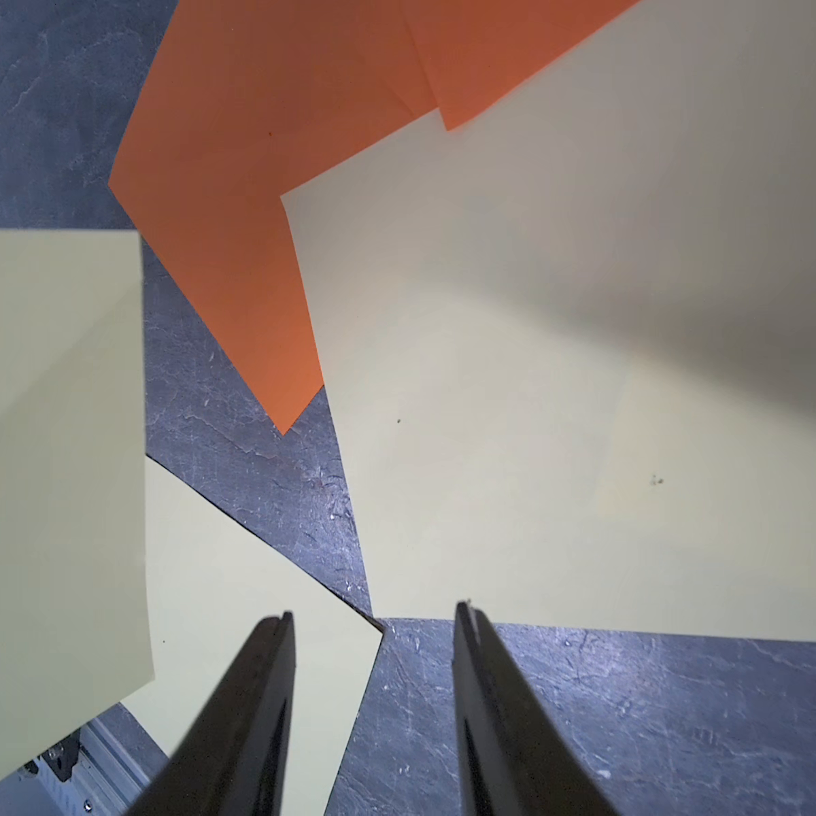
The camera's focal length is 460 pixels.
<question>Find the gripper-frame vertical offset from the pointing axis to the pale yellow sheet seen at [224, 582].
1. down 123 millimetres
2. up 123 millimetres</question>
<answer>1</answer>
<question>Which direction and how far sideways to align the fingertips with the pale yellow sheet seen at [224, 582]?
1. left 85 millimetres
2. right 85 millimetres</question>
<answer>1</answer>
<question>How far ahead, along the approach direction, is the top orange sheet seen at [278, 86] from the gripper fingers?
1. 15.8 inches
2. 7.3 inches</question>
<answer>2</answer>
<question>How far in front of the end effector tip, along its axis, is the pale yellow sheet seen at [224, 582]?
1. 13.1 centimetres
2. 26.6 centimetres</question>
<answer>1</answer>
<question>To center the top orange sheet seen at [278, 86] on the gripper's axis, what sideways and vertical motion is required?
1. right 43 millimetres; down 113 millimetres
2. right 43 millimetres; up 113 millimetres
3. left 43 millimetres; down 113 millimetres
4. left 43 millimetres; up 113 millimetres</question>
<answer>4</answer>
